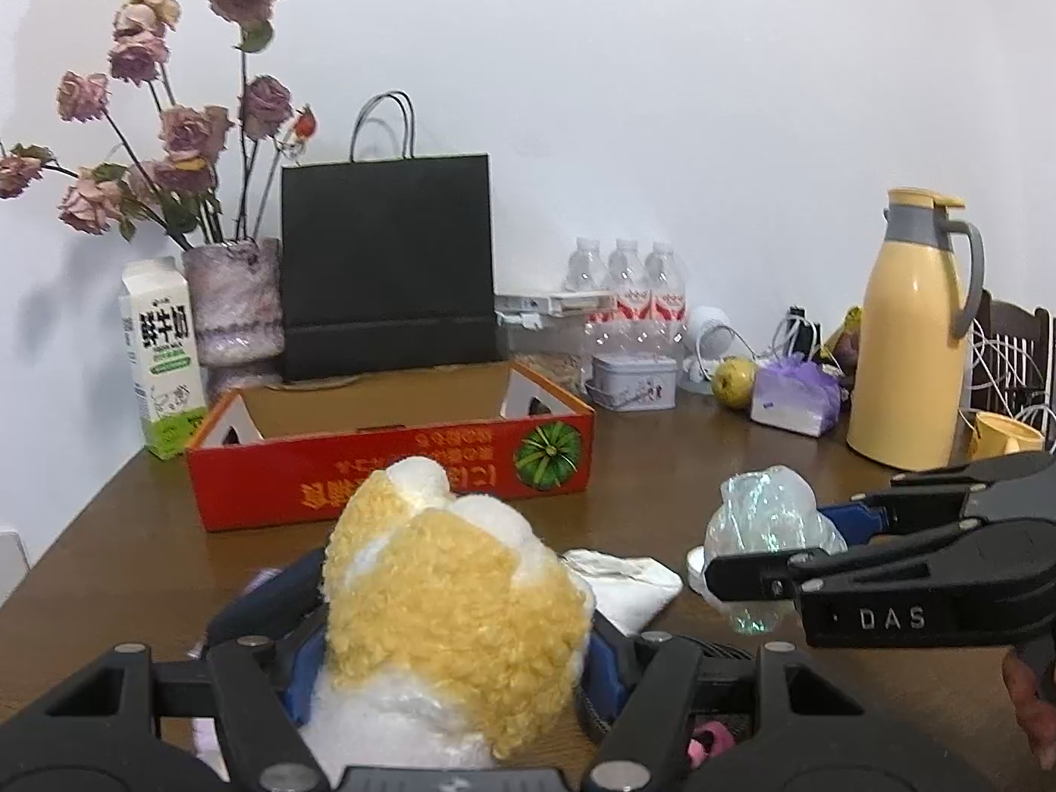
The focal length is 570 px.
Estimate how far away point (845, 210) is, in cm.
78.7
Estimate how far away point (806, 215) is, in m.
0.785
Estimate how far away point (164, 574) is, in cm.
37.4
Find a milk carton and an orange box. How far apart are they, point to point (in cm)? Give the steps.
Milk carton: at (158, 326), depth: about 56.4 cm
Orange box: at (271, 456), depth: about 41.3 cm
Difference in the image plane: about 25.2 cm
Depth difference = 56.4 - 41.3 = 15.1 cm
Distance = sqrt(difference in the image plane^2 + depth difference^2) = sqrt(25.2^2 + 15.1^2) = 29.4 cm
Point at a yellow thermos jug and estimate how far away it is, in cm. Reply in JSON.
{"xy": [916, 323], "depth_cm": 43.5}
